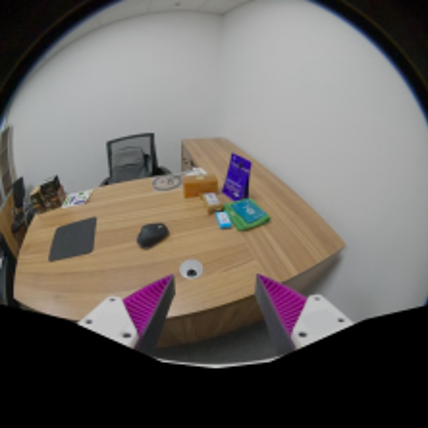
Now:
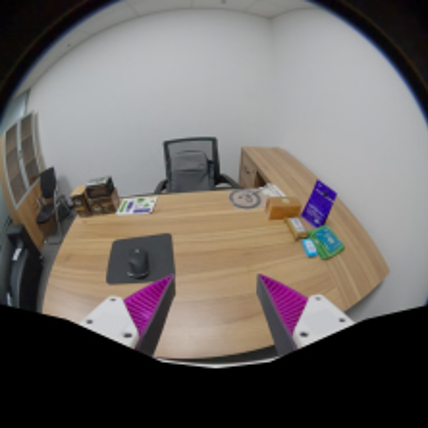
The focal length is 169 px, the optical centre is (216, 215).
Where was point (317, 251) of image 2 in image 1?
[231, 222]
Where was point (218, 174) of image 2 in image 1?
[156, 167]
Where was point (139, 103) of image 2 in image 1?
[91, 108]
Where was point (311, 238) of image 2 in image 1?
[226, 210]
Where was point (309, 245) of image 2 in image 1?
[221, 217]
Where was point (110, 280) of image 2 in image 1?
[51, 258]
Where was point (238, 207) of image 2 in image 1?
[158, 189]
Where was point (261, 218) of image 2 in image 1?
[178, 197]
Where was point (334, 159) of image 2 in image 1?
[269, 138]
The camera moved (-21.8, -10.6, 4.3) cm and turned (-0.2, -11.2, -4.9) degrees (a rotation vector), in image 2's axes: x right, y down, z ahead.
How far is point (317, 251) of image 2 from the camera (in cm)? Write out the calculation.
In image 1: (231, 222)
Lens distortion: too large to triangulate
Estimated depth ≈ 57.2 cm
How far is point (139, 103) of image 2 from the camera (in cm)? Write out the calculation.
In image 1: (91, 108)
Lens distortion: too large to triangulate
Estimated depth ≈ 134.3 cm
